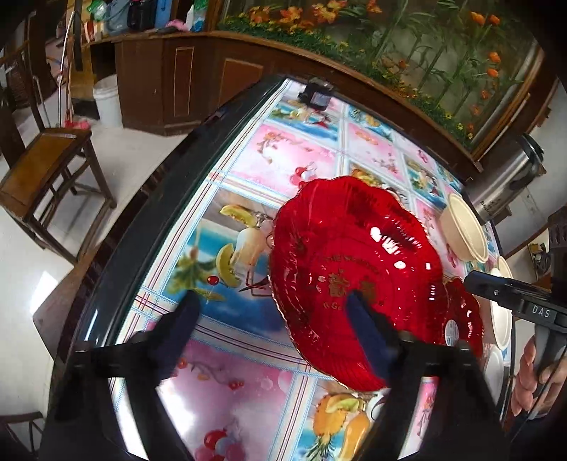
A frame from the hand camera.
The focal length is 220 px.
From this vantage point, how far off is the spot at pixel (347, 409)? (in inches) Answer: roughly 5.5 in
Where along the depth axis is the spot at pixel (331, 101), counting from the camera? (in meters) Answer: roughly 0.434 m
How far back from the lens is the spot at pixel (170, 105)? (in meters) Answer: roughly 1.092 m
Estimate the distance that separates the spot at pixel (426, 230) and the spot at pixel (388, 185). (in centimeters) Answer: roughly 10.0 cm
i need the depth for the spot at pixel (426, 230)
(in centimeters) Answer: roughly 29.2 cm
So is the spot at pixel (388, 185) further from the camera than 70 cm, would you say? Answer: nope
